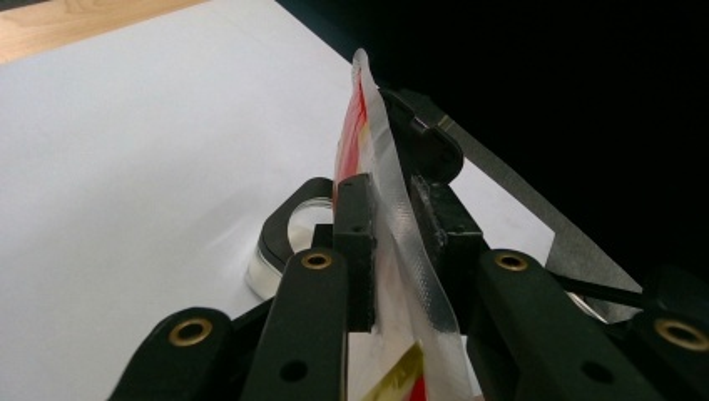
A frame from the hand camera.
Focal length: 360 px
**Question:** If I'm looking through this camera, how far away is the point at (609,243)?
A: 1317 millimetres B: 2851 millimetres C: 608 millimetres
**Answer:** A

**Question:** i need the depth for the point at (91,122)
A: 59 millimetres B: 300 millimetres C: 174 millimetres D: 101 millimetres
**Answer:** B

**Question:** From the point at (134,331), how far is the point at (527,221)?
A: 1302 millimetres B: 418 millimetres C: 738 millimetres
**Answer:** B

